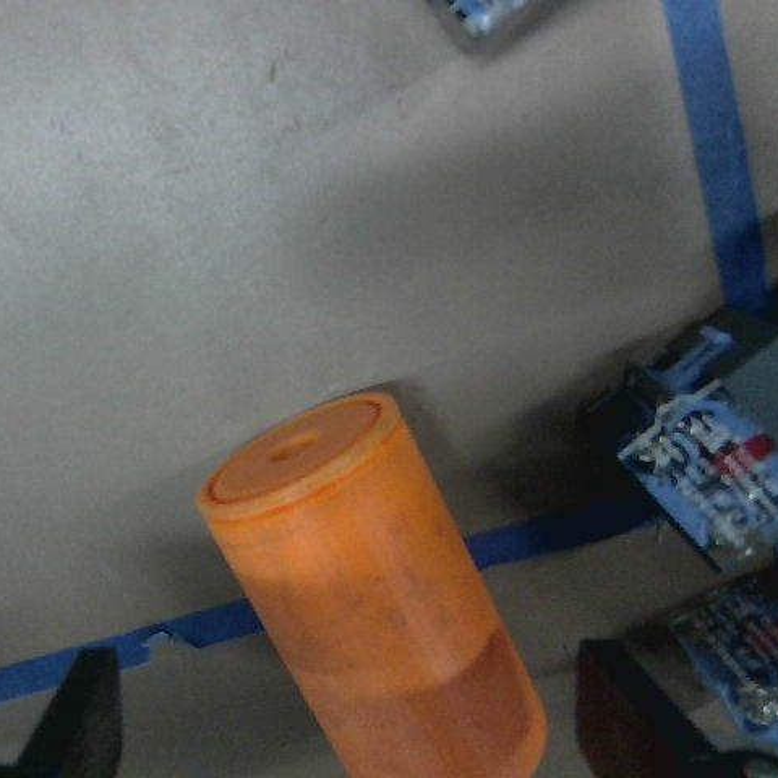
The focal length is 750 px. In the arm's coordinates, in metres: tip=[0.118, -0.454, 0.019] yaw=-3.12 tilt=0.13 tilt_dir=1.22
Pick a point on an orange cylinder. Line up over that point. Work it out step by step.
Orange cylinder: at (331, 522)
Where the gripper would land: (341, 661)
Offset right in the image ≈ -0.002 m
Offset up in the image ≈ 0.039 m
Image right, in the arm's axes = (cos(yaw), sin(yaw)) = (cos(-3.12), sin(-3.12)) = (-1.000, -0.022)
Image up, in the arm's axes = (-sin(yaw), cos(yaw)) = (0.022, -1.000)
Move = offset right * image right + offset up * image up = -0.002 * (-1.000, -0.022) + 0.039 * (0.022, -1.000) = (0.003, -0.039) m
New position = tip + move = (0.118, -0.454) + (0.003, -0.039) = (0.121, -0.493) m
Length of the move = sqrt(0.003^2 + (-0.039)^2) = 0.039 m
Lined up already (within 0.02 m)? 0.039 >= 0.02, so no
